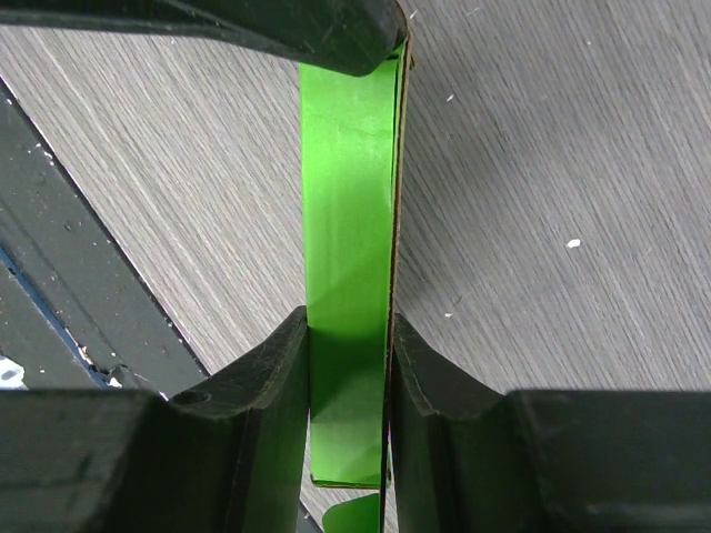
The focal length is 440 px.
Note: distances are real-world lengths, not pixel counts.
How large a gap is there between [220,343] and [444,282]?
11.9 centimetres

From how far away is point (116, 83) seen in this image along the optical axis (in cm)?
19.3

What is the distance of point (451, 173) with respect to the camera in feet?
0.599

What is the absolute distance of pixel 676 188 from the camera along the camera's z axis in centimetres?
17.1

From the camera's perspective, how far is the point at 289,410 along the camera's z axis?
8.7 cm

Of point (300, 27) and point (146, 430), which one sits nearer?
point (146, 430)

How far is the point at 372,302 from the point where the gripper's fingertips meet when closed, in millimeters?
37

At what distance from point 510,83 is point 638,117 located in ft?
0.165

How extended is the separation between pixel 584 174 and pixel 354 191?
0.117m

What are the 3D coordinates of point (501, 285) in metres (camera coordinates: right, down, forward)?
(0.064, 0.009, 0.194)

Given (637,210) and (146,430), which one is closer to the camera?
(146,430)

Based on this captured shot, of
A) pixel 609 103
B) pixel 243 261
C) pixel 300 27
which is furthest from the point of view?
pixel 243 261

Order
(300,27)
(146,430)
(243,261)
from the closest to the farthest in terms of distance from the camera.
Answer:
1. (146,430)
2. (300,27)
3. (243,261)

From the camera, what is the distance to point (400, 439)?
0.289ft

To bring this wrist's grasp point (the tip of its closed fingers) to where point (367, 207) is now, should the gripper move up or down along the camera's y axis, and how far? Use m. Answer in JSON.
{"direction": "up", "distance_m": 0.032}

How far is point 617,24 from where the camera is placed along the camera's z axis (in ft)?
0.519

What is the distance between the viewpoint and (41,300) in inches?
9.24

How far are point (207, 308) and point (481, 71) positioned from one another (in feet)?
0.546

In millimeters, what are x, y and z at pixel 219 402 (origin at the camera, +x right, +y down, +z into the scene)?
(-23, 22, 71)

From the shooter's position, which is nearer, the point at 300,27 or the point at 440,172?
the point at 300,27

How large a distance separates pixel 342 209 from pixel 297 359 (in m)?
0.038

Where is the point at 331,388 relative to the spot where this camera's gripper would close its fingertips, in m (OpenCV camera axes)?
(-0.004, 0.017, -0.026)

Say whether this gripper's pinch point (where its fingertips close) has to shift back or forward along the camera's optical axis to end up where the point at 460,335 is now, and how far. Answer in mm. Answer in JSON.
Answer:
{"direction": "forward", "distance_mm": 54}

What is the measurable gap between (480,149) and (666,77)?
7.1 centimetres

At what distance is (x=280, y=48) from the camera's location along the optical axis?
2.83 inches

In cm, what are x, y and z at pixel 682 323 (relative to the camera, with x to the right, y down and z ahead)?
(14.1, 2.5, 18.6)

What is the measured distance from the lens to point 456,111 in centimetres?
17.5
